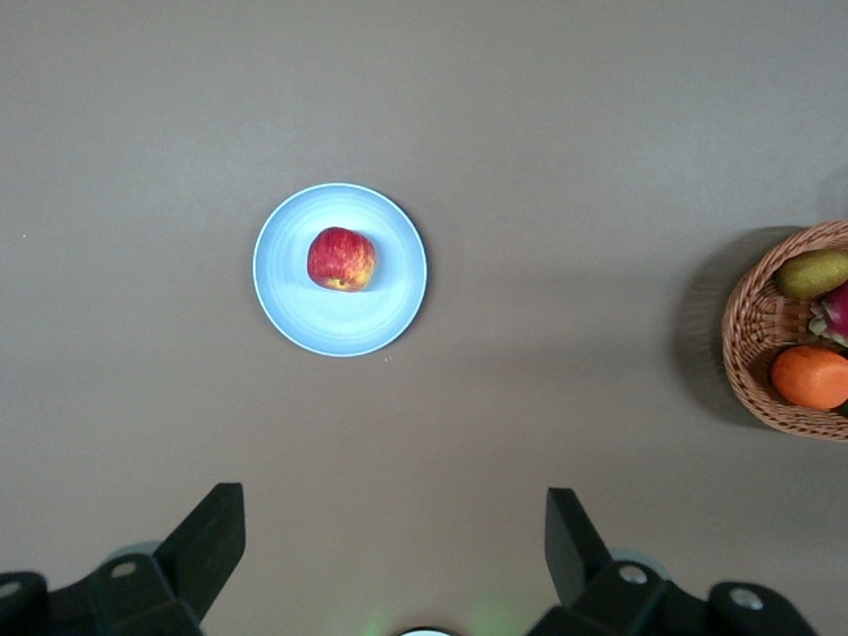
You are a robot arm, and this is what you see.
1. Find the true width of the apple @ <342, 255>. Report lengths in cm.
6.9 cm
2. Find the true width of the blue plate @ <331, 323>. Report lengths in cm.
19.8 cm
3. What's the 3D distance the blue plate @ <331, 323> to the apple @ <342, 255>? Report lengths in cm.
11.5 cm
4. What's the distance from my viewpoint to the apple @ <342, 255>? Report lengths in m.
0.525 m
